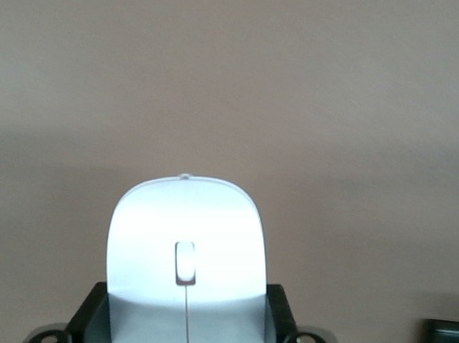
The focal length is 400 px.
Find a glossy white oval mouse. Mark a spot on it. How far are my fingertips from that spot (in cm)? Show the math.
Where the fingertips would meet: pixel (188, 316), depth ~ 16.4 cm
Glossy white oval mouse: pixel (185, 254), depth ~ 14.0 cm
Forward = object depth - fingertip depth = 14.0 - 16.4 = -2.4 cm
Right of the fingertips ~ 0.1 cm
Down from the fingertips ~ -3.1 cm
Total distance = sqrt(forward**2 + right**2 + down**2) = sqrt((-2.4)**2 + 0.1**2 + (-3.1)**2) = 3.9 cm
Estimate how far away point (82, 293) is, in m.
0.285
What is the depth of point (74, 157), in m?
0.275
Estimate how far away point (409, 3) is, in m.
0.263
